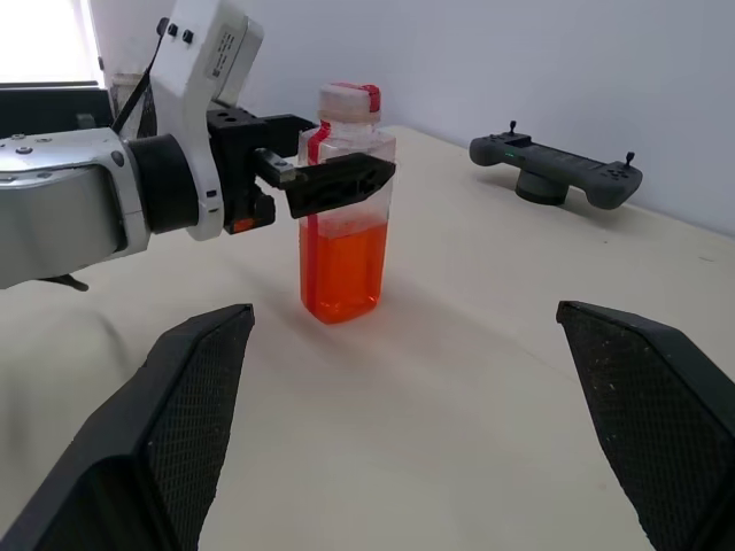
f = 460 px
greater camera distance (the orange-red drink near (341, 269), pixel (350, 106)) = The orange-red drink near (341, 269).
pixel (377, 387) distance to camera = 28 cm.
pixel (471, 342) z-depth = 32 cm.
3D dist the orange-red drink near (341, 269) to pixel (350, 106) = 11 cm.
